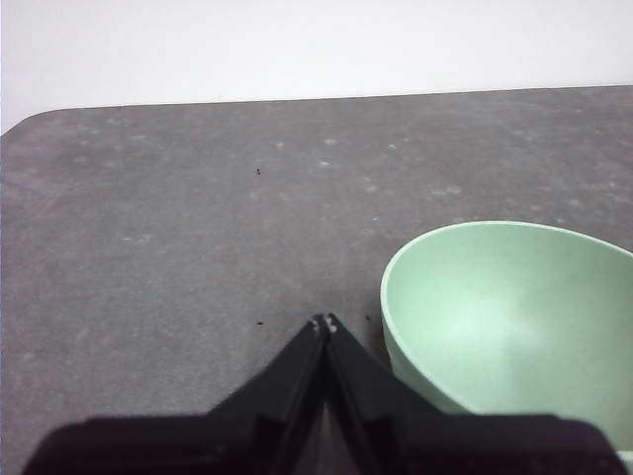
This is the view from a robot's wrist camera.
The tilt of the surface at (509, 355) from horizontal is 14°.
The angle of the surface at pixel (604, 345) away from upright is 43°.
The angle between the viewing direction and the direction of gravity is 58°.
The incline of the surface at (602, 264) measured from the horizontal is 65°.
